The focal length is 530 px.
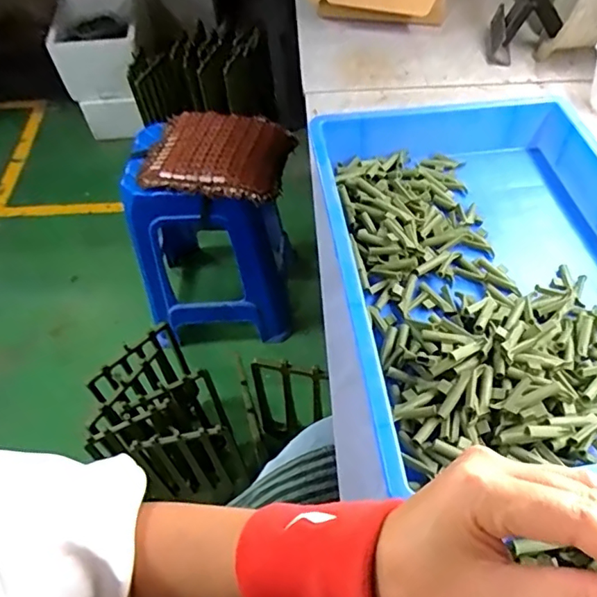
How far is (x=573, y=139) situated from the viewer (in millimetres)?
713

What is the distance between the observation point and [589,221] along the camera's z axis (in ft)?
2.200

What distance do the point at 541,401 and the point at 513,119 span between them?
485 millimetres

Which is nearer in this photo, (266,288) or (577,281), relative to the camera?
(577,281)

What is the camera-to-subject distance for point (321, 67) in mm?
1004

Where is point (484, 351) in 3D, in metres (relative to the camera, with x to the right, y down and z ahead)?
(0.190, 0.054, 0.519)

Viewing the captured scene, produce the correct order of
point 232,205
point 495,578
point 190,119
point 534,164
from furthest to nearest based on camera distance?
point 190,119 → point 232,205 → point 534,164 → point 495,578

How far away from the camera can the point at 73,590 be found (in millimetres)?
297

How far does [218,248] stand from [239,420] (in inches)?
24.53

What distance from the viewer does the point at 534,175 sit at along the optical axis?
76.9 cm

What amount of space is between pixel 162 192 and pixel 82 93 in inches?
48.22

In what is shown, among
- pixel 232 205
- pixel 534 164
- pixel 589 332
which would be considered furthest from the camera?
pixel 232 205

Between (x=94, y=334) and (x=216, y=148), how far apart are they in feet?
3.172

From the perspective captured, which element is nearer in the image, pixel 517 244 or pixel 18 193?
pixel 517 244

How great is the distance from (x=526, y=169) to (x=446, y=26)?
0.483m

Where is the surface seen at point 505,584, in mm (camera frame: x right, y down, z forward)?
(85, 118, 203)

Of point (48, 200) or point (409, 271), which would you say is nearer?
point (409, 271)

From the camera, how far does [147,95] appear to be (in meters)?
1.946

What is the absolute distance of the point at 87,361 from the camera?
1.904m

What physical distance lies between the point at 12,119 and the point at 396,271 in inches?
96.34

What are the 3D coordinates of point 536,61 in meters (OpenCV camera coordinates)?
(0.446, -0.440, 0.980)

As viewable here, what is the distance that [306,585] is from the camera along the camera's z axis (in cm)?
26.0

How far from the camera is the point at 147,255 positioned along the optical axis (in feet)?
4.372
